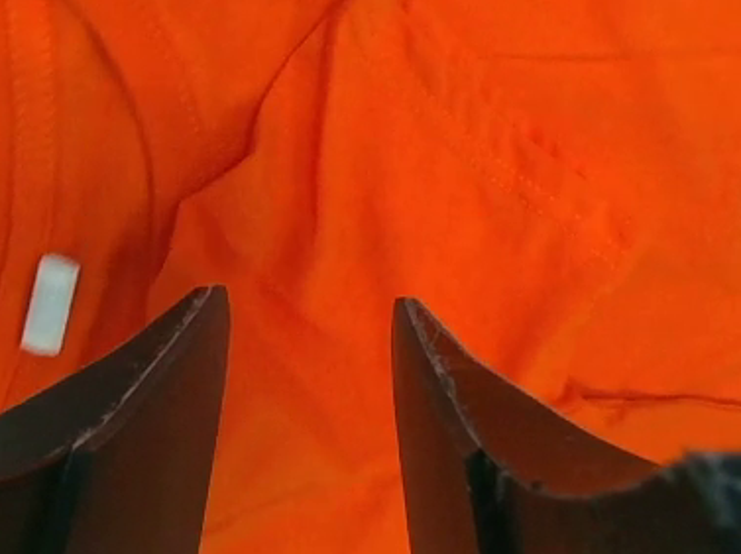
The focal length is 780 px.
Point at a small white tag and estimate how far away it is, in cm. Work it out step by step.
Location: (57, 274)
Opposite edges: (39, 355), (61, 255)
Span in pixels = sqrt((61 - 39)^2 + (355 - 255)^2) = 102 px
Physical span: about 2.9 cm
Distance from the camera = focal length * physical span / span in pixels = 780 * 2.9 / 102 = 22.2 cm
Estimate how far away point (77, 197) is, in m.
0.212
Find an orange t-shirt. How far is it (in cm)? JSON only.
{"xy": [500, 34], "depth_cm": 25.6}
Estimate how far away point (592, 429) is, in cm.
30.0
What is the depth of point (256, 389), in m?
0.235
